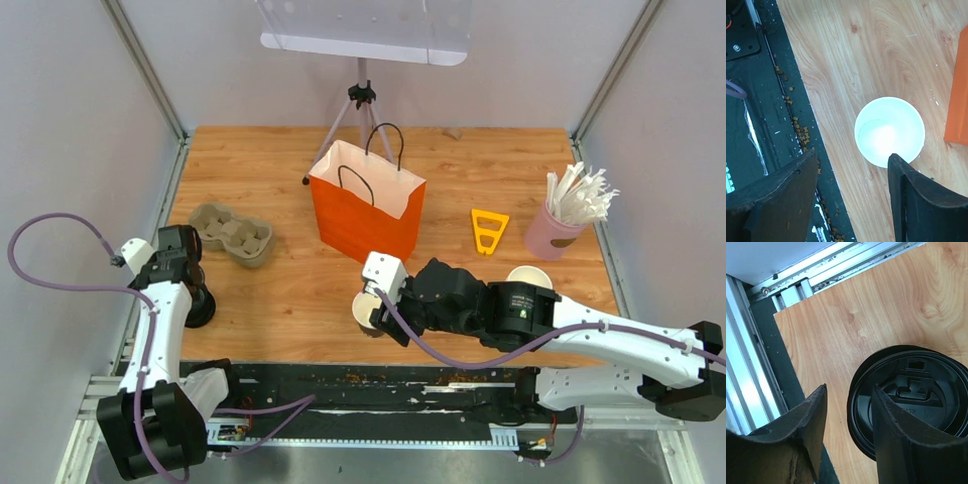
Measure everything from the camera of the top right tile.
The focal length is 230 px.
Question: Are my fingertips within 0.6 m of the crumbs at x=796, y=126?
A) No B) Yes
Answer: B

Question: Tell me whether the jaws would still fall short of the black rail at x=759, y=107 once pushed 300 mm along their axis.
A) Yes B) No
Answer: B

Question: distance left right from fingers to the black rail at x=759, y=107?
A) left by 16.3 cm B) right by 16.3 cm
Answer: A

